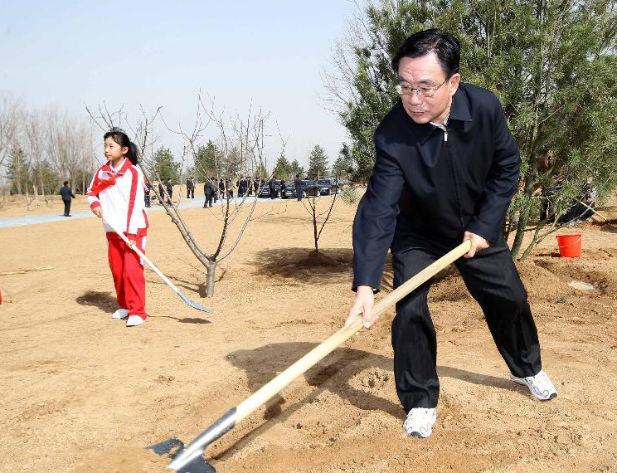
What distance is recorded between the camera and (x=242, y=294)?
292 inches

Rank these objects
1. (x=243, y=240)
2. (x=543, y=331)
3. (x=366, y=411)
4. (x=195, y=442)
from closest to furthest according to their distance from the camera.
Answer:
1. (x=195, y=442)
2. (x=366, y=411)
3. (x=543, y=331)
4. (x=243, y=240)

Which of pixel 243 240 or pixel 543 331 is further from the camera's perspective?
pixel 243 240

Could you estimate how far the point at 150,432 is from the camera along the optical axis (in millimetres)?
3304

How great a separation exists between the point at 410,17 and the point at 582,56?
1907 mm

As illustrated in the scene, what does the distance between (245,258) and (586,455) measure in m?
7.96

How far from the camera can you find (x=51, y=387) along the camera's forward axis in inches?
159

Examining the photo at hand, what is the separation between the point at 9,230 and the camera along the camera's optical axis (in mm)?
19437

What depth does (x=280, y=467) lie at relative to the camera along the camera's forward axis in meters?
2.85

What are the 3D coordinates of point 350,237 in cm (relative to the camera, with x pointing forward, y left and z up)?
(1323, -91, -3)

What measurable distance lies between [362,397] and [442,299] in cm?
302

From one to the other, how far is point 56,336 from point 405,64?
419 cm

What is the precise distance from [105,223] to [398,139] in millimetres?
3694

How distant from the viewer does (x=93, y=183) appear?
5.82m

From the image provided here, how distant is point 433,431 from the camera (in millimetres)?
3102

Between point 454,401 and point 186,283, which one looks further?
point 186,283

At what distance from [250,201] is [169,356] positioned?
30240 millimetres

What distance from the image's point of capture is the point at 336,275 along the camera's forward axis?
27.5 ft

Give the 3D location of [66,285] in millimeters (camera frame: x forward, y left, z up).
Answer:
(8057, 3181, -640)

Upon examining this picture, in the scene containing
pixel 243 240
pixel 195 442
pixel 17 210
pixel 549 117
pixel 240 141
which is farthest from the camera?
pixel 17 210

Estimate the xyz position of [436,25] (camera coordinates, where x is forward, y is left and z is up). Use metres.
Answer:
(6.38, -1.34, 2.21)

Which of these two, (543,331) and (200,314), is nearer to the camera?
(543,331)

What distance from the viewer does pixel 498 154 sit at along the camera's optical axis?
10.1 feet
